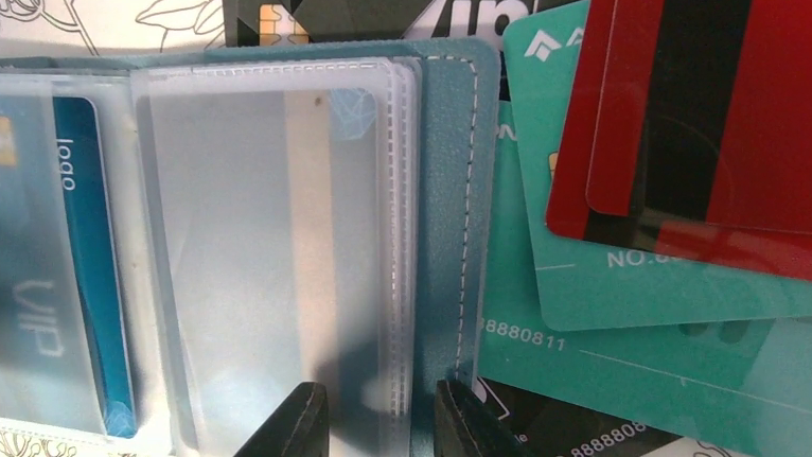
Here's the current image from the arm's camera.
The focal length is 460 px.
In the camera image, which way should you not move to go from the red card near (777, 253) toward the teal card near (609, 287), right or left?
Right
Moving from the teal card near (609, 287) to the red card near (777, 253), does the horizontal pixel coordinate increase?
Yes
